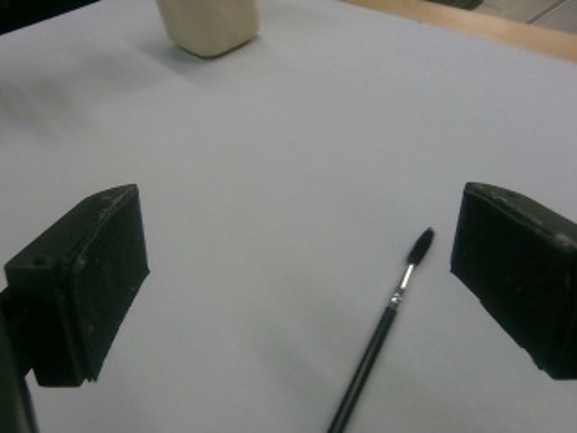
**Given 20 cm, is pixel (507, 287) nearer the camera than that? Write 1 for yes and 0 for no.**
1

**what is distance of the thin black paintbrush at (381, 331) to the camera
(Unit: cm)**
18.0 cm

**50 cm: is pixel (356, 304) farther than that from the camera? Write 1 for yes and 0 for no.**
0

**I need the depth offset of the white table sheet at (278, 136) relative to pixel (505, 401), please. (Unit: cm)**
13.3 cm

